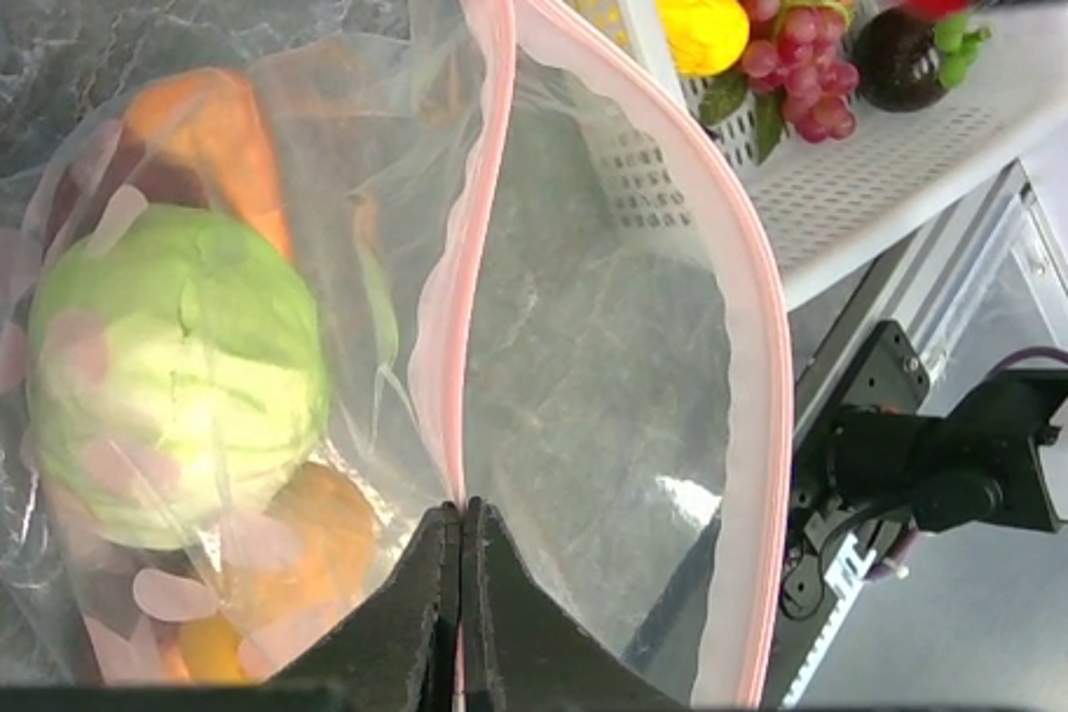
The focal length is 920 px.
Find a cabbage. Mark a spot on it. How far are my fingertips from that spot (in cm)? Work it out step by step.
Where the fingertips would meet: at (461, 525), depth: about 14.9 cm
Cabbage: at (174, 359), depth: about 24.1 cm
Ahead = object depth - fingertip depth = 24.1 - 14.9 = 9.2 cm
Right of the fingertips: about -7.6 cm
Down from the fingertips: about -3.2 cm
Total distance = sqrt(ahead^2 + right^2 + down^2) = sqrt(9.2^2 + (-7.6)^2 + (-3.2)^2) = 12.4 cm
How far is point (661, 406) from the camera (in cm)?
51.9
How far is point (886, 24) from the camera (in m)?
0.550
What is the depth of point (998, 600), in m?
0.730
